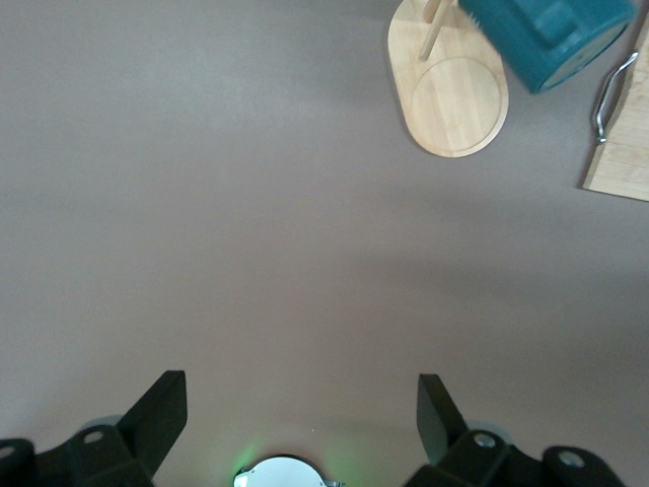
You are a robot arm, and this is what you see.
Query: When you look at this picture and think about how far things are from the camera, which would you say is nearer, the point at x=243, y=434 or the point at x=588, y=292?
Result: the point at x=588, y=292
Query: Next, the distance between the point at x=451, y=190 and the point at x=107, y=384.
Result: 26.0 inches
Query: Say the depth of the point at x=107, y=384.
Result: 27.0 inches
